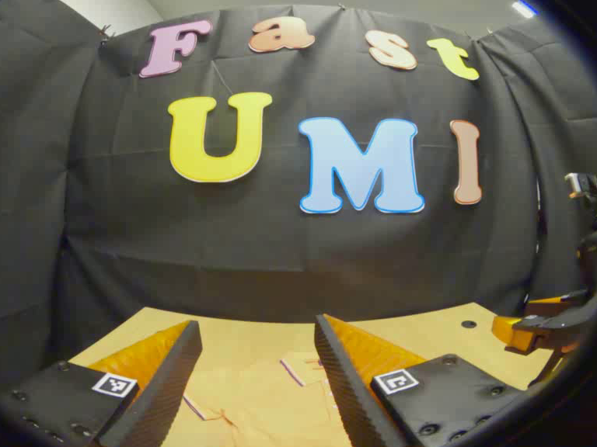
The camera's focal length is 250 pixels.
How far is pixel (350, 247) from pixel (454, 195) (cm)?
Answer: 42.6
Who's farther from the camera here, pixel (266, 334) or pixel (394, 244)?
Answer: pixel (394, 244)
closest to cam between pixel (393, 337) and pixel (454, 195)?
Answer: pixel (393, 337)
Give me the depth of pixel (170, 174). I need it in cm.
Answer: 73.8
Tell me the distance from the viewpoint to pixel (350, 247). I need it in cm.
Answer: 73.4
Camera distance of pixel (288, 215) (cm)?
Answer: 74.6
